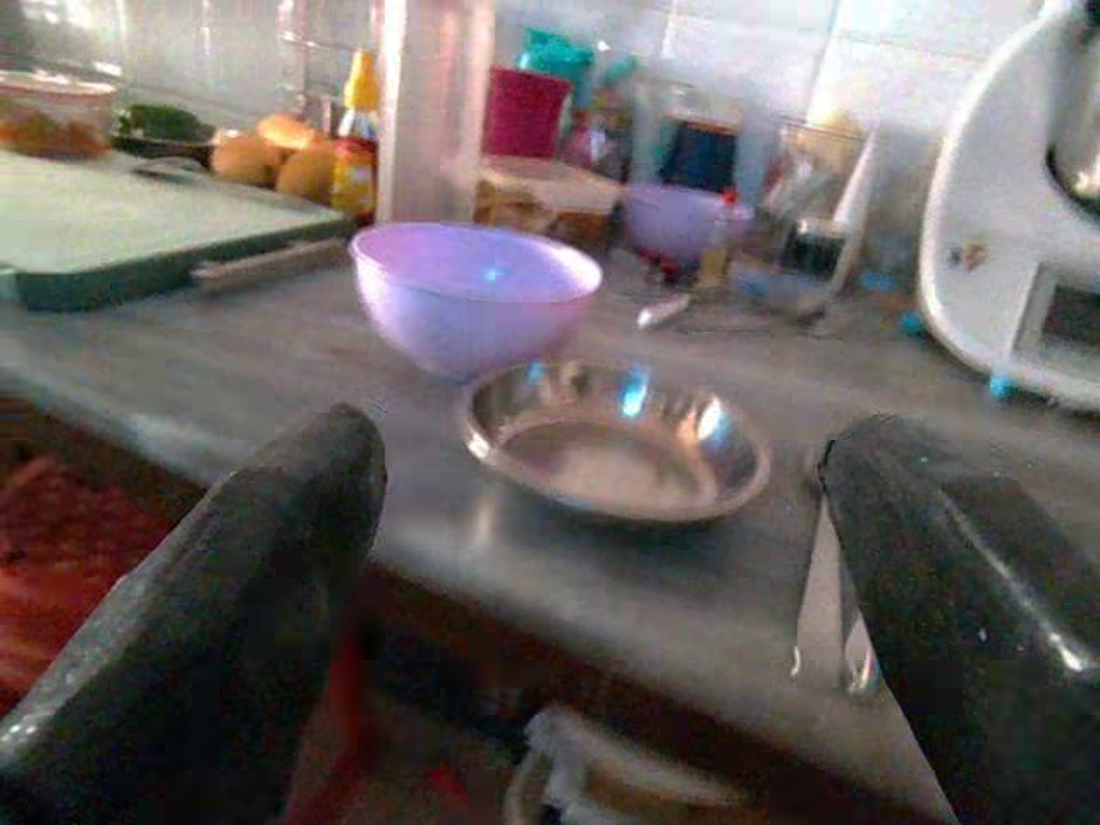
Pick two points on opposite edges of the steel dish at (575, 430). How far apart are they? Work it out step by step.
True span ≈ 13.4 cm
Edges: (461, 405), (768, 473)
Span in the image = sqrt((768 - 461)^2 + (473 - 405)^2) = 314 px
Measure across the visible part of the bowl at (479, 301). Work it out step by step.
True span ≈ 12.0 cm
Edges: (363, 301), (590, 301)
Span in the image = 590 - 363 = 227 px
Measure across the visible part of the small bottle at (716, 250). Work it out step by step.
True span ≈ 8.8 cm
Edges: (707, 287), (732, 190)
Span in the image = sqrt((732 - 707)^2 + (287 - 190)^2) = 100 px
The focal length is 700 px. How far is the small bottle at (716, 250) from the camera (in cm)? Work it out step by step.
Distance = focal length * true span / span in the image = 700 * 8.8 / 100 = 61.6 cm
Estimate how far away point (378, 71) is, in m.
0.60
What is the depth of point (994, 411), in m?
0.48
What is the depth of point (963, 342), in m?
0.51
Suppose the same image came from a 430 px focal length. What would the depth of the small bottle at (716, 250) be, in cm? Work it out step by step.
Distance = focal length * true span / span in the image = 430 * 8.8 / 100 = 37.8 cm
